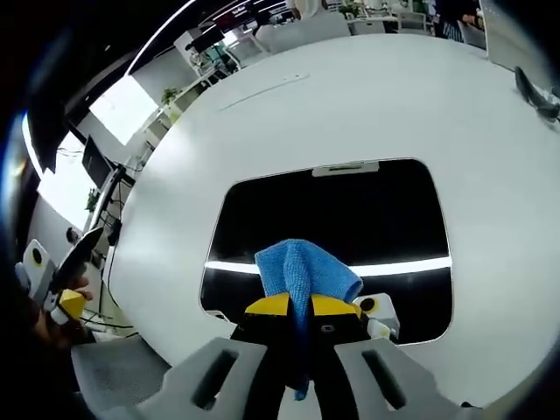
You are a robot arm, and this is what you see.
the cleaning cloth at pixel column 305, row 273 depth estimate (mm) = 111
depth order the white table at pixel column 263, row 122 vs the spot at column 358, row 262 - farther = white table at pixel column 263, row 122
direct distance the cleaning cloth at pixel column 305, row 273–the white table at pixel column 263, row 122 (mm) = 266
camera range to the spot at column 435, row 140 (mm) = 151
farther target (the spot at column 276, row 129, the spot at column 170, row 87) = spot at column 170, row 87
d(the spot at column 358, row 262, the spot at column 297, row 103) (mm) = 277
